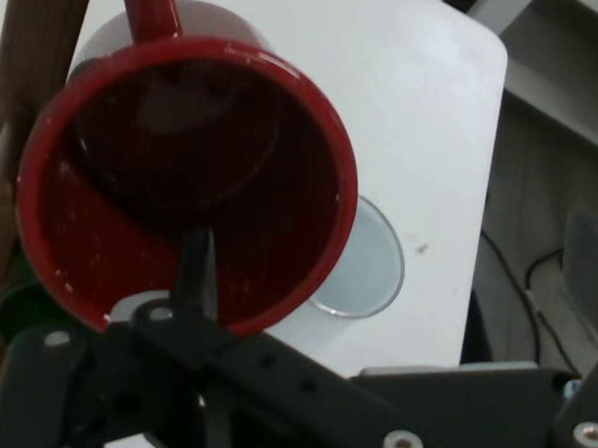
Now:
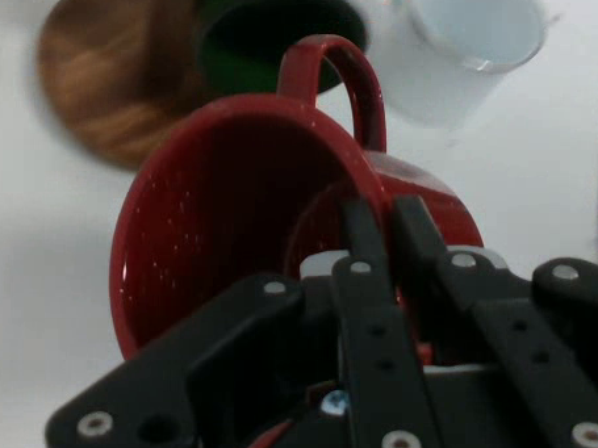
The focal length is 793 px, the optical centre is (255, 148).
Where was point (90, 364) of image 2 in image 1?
out of view
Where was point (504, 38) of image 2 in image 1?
[359, 280]
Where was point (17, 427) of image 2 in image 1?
out of view
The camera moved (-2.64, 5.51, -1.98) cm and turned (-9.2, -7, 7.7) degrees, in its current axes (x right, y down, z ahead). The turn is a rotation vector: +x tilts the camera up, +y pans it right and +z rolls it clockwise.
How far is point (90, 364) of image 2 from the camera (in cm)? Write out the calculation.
In image 1: out of view, so can't triangulate
Depth ≈ 40.6 cm
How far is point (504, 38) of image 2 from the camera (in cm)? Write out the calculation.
In image 1: (359, 280)
Lens distortion: small
Without the rotation = (359, 280) rotated by (9.2, 7, -7.7) degrees = (466, 132)
Shift in y = 132 − 38 = 94 px
Pixels from centre = 132 − 148 = -16 px
Depth = (focal length × move down − pixels from centre × move ahead) / shift = (793 × 5.51 − (-16) × (-1.98)) / 94 = (4369.43 − 31.68) / 94 = 4337.75 / 94 = 46.1 cm
